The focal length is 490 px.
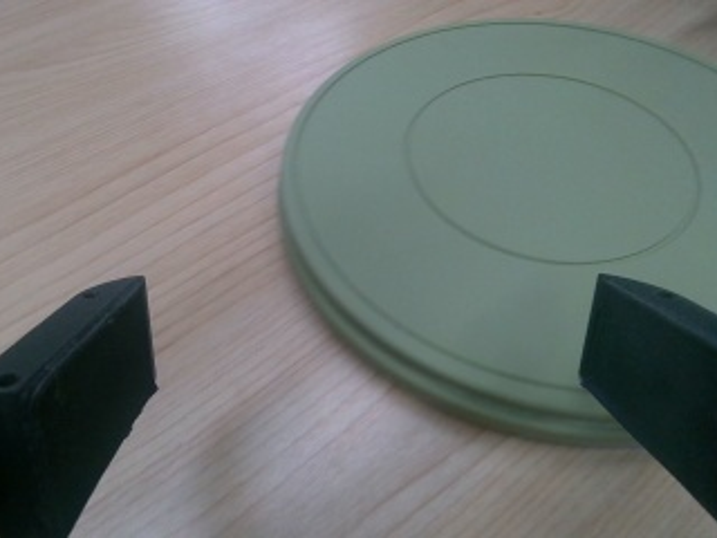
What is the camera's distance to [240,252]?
0.155 metres

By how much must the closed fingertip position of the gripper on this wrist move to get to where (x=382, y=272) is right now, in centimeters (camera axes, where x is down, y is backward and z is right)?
(-0.7, -2.2, 0.7)

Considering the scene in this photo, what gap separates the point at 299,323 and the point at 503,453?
0.206 ft

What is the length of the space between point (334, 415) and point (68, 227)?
114mm

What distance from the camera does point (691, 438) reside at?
7.5 centimetres

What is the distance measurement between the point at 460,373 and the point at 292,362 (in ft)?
0.147

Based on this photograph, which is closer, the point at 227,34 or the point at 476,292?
the point at 476,292

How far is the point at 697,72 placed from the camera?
0.182m

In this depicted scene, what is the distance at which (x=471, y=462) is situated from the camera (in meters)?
0.120

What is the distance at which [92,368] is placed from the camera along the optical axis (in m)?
0.069

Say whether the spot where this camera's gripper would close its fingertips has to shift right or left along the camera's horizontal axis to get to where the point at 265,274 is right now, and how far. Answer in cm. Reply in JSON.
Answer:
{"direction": "left", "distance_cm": 2.8}

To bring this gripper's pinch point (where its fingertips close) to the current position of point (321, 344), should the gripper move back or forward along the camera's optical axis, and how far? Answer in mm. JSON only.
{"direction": "forward", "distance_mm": 23}

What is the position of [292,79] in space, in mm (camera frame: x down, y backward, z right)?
(-81, -207, -29)

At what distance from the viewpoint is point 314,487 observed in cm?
11.5

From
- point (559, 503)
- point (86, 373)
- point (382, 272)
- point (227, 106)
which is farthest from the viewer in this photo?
point (227, 106)

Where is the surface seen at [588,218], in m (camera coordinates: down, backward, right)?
(-0.015, -0.147, 0.066)

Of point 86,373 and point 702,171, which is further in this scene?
point 702,171

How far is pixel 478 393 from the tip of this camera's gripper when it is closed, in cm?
3.8

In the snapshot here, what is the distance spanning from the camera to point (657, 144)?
16.3 centimetres

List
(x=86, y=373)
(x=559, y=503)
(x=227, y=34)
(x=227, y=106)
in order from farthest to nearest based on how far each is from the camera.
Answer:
1. (x=227, y=34)
2. (x=227, y=106)
3. (x=559, y=503)
4. (x=86, y=373)

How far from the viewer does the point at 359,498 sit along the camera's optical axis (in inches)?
4.51

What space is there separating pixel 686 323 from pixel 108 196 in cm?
17.1

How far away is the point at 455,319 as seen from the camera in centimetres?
12.9

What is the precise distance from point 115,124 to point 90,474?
0.537 ft

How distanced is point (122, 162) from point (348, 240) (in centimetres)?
10.0

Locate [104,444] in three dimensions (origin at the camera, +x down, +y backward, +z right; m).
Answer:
(0.028, -0.072, -0.040)
